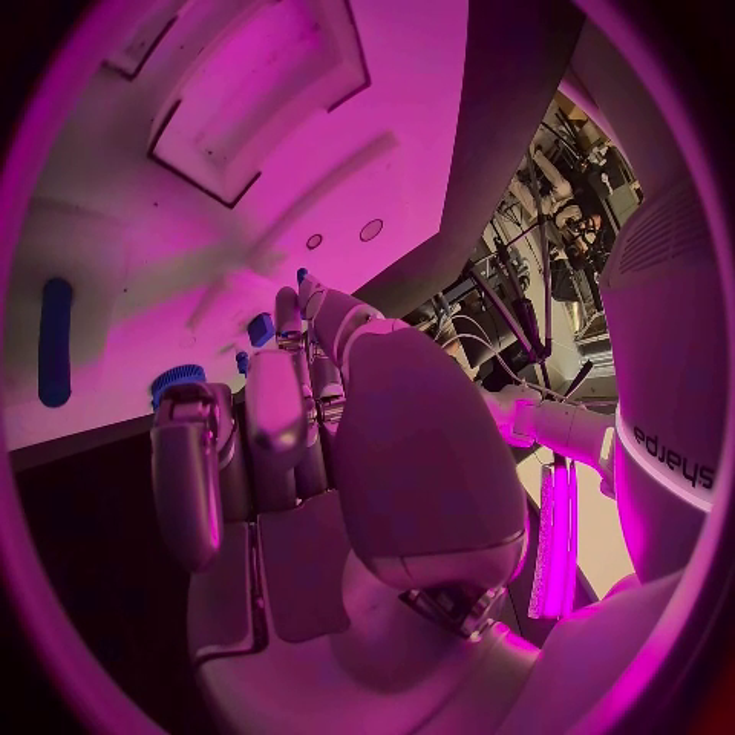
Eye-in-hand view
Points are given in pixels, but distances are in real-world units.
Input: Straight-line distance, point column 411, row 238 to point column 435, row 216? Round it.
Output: 0.04m
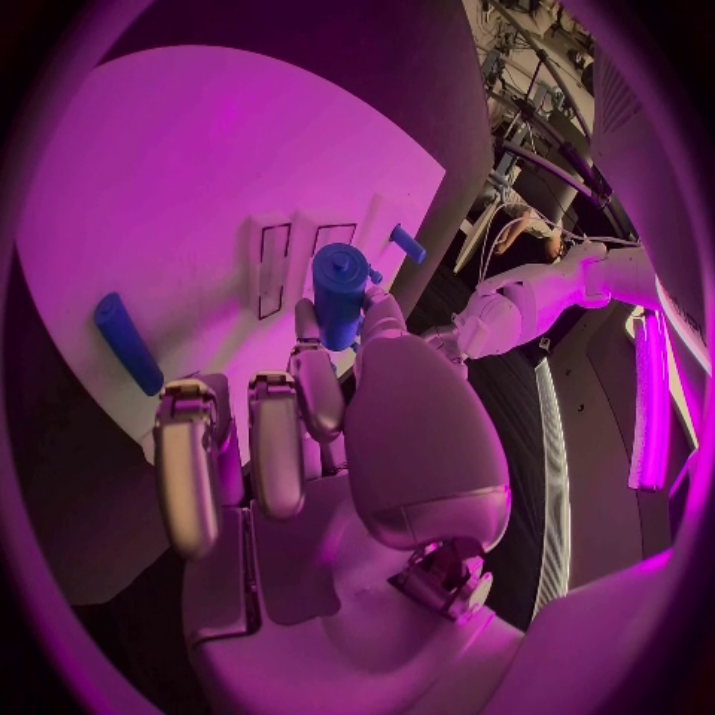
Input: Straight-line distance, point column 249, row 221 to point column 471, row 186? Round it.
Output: 0.55m
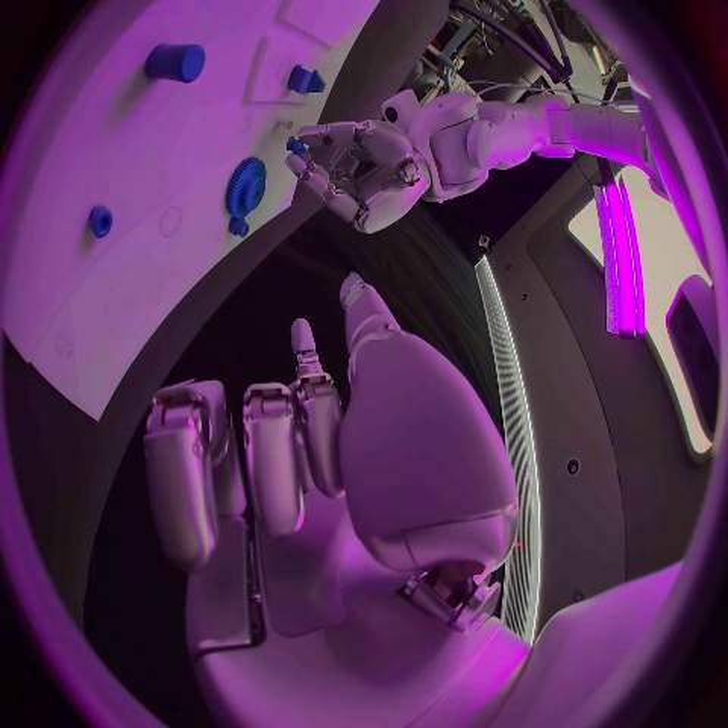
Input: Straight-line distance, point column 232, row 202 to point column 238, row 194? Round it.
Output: 0.01m
